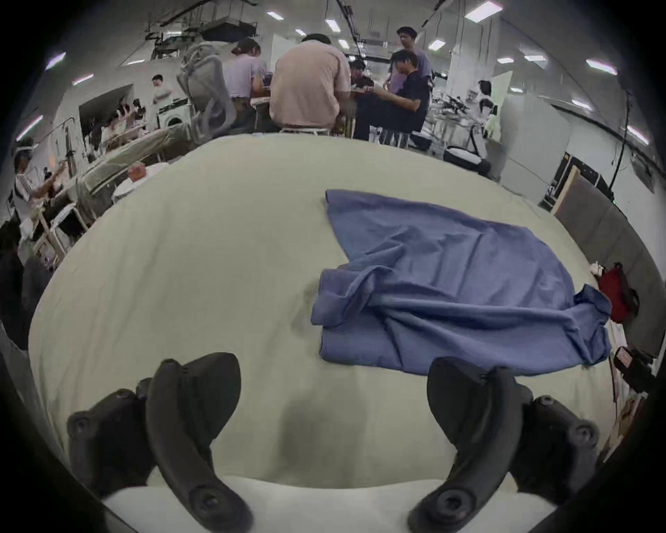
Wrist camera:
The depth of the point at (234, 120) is 39.1 in.
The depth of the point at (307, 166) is 17.6 in.
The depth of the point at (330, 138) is 27.7 in.
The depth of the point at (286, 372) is 5.7 in.
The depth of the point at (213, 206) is 11.9 in.
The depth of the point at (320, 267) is 8.8 in.
